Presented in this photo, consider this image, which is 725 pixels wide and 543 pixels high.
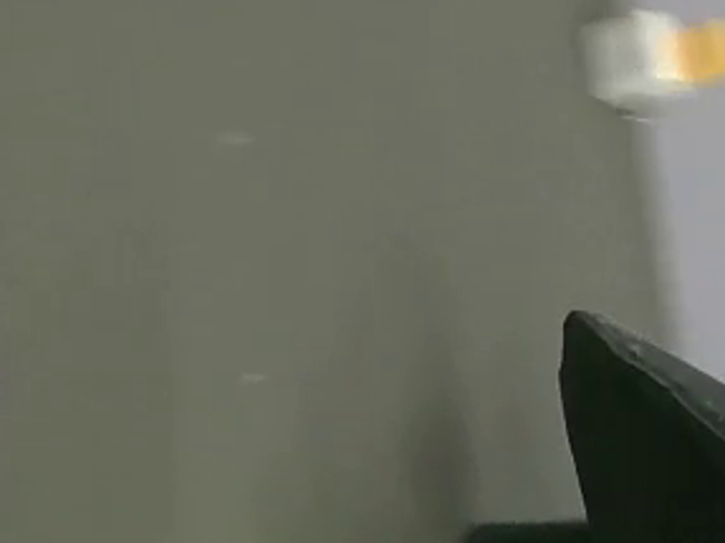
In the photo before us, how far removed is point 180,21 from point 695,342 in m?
0.596

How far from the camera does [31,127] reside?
352 millimetres

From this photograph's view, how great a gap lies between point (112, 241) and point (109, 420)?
6.8cm

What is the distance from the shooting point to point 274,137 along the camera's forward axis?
0.466 metres

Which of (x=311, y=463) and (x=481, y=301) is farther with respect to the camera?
(x=481, y=301)

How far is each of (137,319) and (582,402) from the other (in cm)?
26.3

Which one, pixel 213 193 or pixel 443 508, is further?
pixel 443 508

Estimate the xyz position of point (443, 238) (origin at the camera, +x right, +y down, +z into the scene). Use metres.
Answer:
(0.045, -0.019, 0.576)

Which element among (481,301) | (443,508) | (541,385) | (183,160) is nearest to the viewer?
(183,160)

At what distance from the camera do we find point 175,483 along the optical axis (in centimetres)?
38.0

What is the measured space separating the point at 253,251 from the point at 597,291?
14.73 inches

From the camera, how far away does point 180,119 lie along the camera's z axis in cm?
41.7

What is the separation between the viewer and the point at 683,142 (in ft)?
2.942

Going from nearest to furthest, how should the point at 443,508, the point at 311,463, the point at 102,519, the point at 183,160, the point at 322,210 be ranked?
the point at 102,519
the point at 183,160
the point at 311,463
the point at 322,210
the point at 443,508

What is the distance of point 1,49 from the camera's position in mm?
346

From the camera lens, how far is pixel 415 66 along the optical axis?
0.588m

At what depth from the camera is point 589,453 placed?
14.0cm

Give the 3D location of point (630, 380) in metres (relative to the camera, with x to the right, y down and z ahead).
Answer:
(0.032, 0.013, 0.124)

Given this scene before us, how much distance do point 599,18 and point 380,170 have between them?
0.421 metres

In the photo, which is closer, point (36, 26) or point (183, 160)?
point (36, 26)

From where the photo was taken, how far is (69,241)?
357mm

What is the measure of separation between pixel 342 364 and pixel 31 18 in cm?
21.6

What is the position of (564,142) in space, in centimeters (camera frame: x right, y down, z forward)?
(14.8, -9.6, 74.6)
